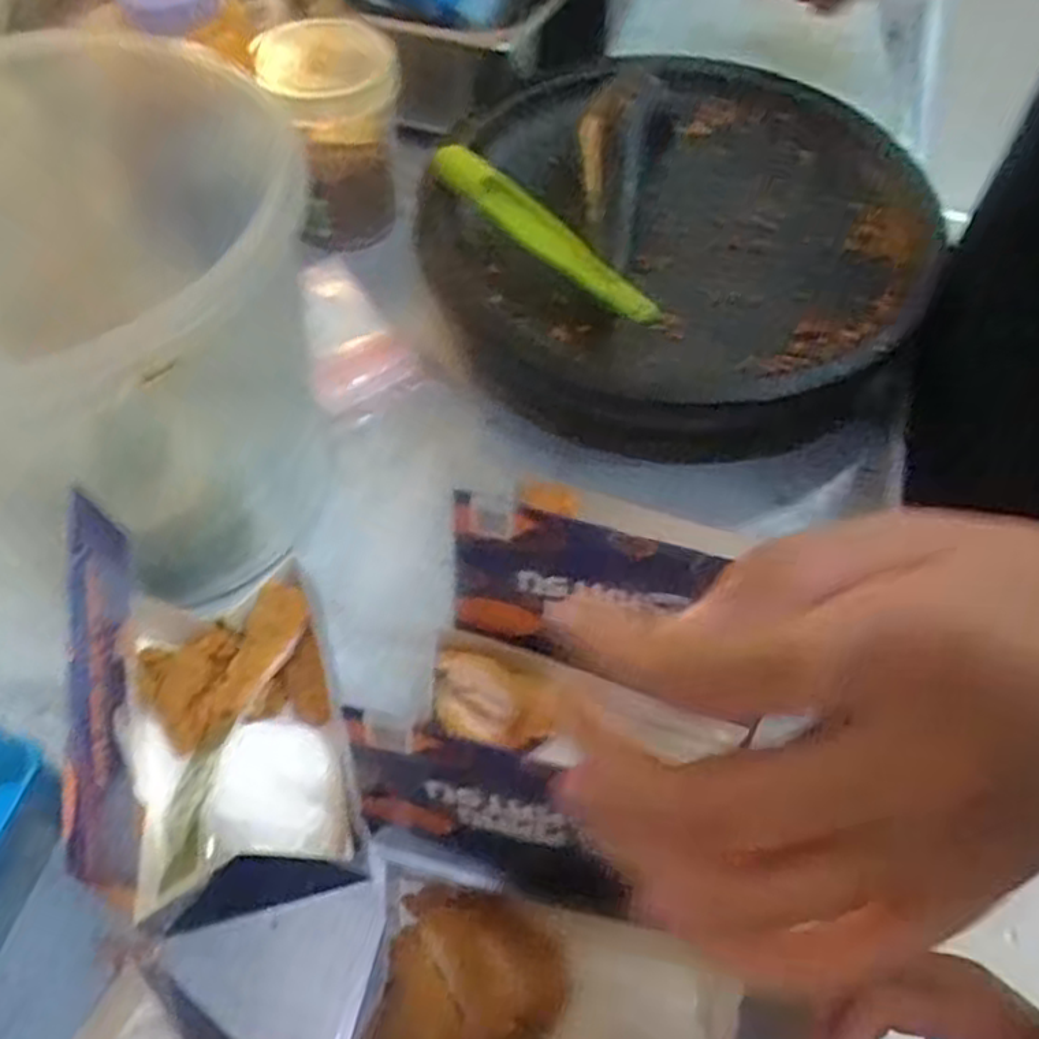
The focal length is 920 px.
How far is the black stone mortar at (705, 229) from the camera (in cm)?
69.9
